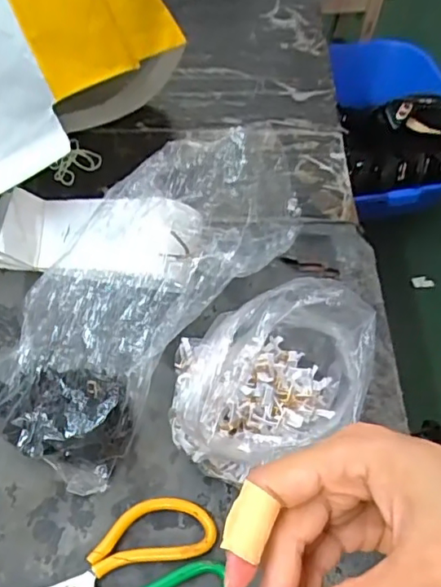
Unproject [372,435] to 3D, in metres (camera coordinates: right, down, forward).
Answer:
(0.056, 0.055, 0.207)

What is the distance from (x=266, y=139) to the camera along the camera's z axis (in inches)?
25.96

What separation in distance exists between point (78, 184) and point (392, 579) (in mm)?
521

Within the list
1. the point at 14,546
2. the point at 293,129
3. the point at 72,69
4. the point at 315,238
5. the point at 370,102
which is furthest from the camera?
the point at 370,102

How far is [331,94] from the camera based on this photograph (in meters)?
0.70

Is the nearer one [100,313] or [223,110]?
[100,313]

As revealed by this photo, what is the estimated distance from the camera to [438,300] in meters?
1.57

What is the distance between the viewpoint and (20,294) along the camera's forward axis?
0.52 m

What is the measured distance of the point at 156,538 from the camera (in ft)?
1.30

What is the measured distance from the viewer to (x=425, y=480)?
19.8 cm

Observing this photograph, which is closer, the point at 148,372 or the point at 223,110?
the point at 148,372

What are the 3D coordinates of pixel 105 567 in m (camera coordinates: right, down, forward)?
(-0.086, 0.209, 0.368)

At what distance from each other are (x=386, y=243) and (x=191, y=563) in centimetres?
136.6

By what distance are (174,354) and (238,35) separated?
0.47m

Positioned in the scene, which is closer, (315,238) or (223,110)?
(315,238)

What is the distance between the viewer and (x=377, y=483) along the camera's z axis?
0.20 metres

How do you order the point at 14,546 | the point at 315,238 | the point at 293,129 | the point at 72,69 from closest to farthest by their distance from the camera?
1. the point at 14,546
2. the point at 72,69
3. the point at 315,238
4. the point at 293,129

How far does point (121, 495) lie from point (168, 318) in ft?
0.50

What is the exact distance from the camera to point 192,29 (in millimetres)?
760

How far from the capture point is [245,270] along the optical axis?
0.47 meters

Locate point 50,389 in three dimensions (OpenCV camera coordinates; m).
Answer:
(-0.133, 0.074, 0.397)

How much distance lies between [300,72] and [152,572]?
0.60 meters

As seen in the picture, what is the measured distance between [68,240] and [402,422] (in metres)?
0.35
